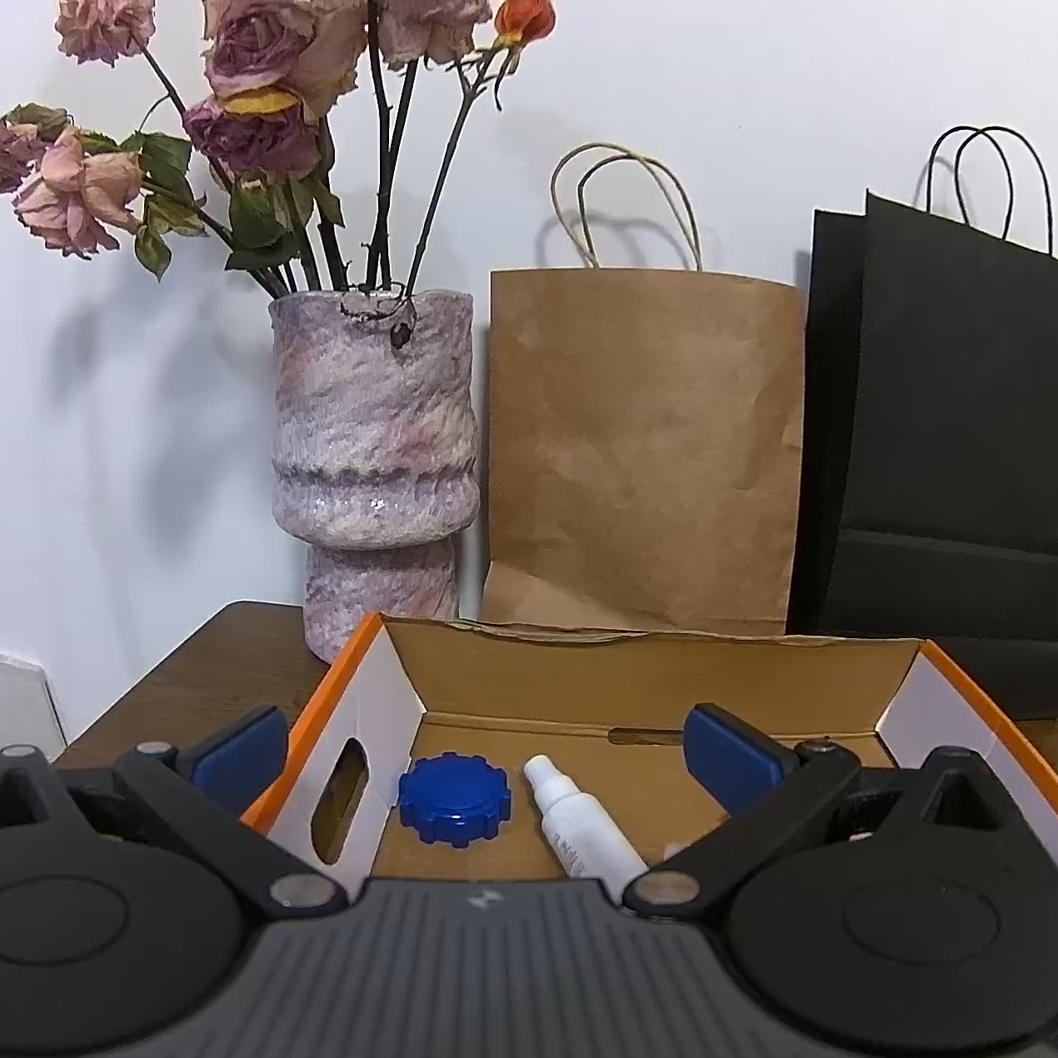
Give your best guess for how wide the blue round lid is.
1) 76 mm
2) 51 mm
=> 2
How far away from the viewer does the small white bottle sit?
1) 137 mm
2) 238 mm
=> 2
